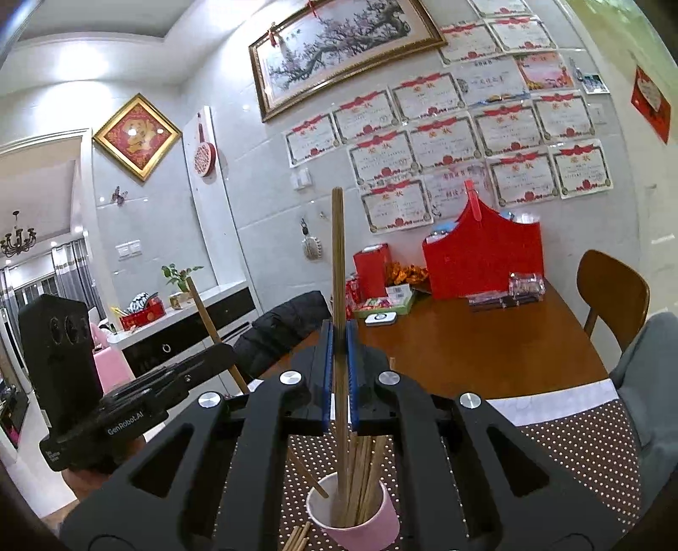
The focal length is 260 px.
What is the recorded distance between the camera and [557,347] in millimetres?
380

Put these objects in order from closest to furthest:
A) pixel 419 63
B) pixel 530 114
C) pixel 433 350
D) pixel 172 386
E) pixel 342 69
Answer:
pixel 172 386, pixel 433 350, pixel 530 114, pixel 419 63, pixel 342 69

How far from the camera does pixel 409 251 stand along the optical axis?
1.06 metres

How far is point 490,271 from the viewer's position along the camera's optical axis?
738mm

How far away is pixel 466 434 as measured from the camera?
0.177ft

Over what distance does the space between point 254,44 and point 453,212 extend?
1.44 metres

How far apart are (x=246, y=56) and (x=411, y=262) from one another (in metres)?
1.50

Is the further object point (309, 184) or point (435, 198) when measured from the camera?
point (309, 184)

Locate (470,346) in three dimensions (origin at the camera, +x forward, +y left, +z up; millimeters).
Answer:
(531, -302, -200)

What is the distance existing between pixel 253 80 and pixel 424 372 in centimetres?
157.6

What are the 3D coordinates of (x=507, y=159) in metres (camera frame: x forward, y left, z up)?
(0.776, -0.623, 0.378)

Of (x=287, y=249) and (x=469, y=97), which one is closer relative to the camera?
(x=469, y=97)

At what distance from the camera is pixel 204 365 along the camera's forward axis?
14.1 centimetres

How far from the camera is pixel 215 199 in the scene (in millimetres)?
1491

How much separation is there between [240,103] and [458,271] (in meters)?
1.43

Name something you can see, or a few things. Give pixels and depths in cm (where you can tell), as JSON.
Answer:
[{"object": "mat", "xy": [585, 449]}, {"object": "pink paper cup", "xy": [360, 530]}, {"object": "upright chopstick", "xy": [338, 254], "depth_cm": 14.0}]

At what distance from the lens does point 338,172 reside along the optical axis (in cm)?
110.9

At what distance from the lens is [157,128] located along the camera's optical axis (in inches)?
51.17
